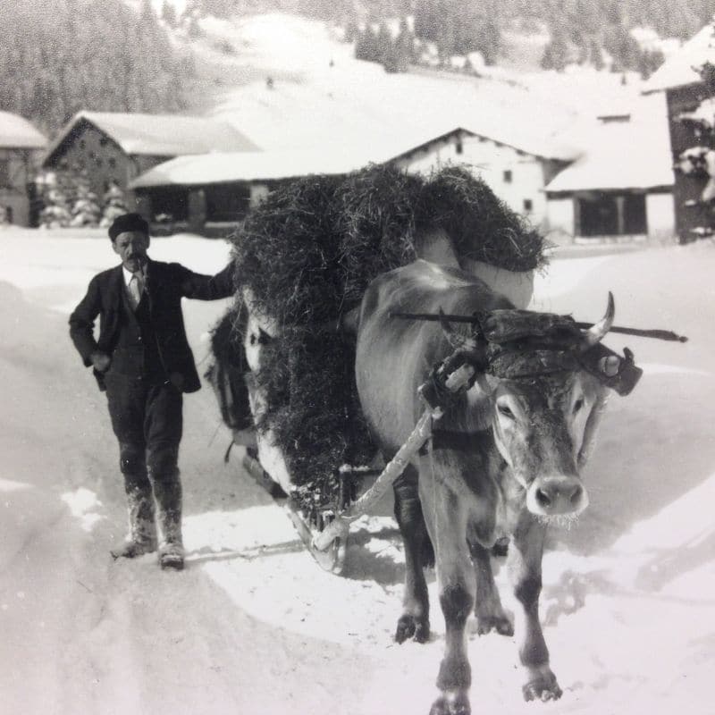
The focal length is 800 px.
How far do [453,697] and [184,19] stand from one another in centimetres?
315

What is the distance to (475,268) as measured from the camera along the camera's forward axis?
3.55 m

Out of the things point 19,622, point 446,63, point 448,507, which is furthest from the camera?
point 446,63

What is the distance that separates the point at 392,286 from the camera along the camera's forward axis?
3301 mm

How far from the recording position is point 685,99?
12.5ft

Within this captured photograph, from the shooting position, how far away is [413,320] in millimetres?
3012

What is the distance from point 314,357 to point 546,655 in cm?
150

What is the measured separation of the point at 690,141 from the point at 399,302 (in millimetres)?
1764

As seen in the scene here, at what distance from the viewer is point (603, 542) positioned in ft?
11.2

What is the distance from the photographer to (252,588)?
10.6 ft

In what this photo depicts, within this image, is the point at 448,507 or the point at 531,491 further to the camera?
the point at 448,507

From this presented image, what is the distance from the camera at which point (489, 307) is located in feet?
8.61

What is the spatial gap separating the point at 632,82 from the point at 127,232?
250 centimetres

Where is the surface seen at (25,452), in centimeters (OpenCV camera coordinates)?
(-142, 41, 341)

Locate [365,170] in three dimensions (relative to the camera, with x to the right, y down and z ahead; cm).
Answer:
(3, -83, 354)

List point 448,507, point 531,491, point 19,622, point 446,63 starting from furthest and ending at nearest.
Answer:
1. point 446,63
2. point 19,622
3. point 448,507
4. point 531,491

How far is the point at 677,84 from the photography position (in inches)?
151

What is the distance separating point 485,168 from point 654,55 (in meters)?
1.05

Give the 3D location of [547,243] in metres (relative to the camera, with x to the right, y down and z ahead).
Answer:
(0.86, -0.51, 3.60)

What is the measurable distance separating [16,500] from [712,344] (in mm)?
3192

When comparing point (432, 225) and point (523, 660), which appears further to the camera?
point (432, 225)

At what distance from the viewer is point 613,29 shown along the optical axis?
3.90 metres

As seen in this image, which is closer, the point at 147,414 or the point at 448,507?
the point at 448,507
